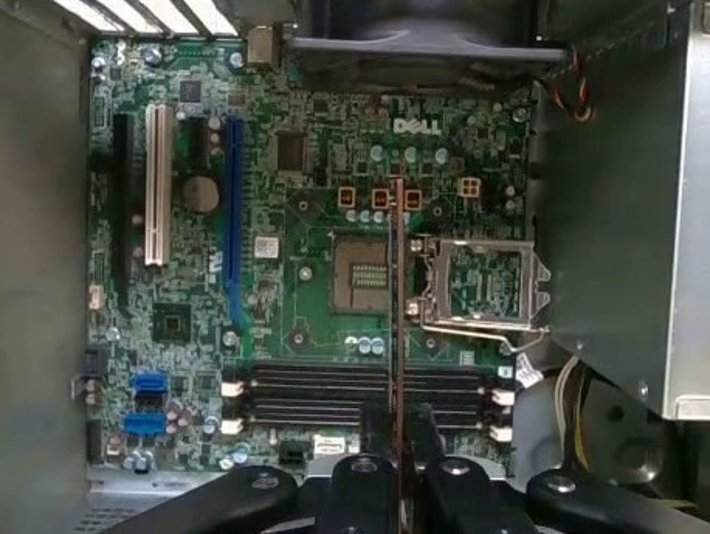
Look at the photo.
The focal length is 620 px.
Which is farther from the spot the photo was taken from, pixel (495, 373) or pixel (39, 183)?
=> pixel (495, 373)
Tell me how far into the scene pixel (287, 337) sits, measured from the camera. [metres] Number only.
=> 0.350
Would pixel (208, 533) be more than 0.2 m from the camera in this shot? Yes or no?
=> no
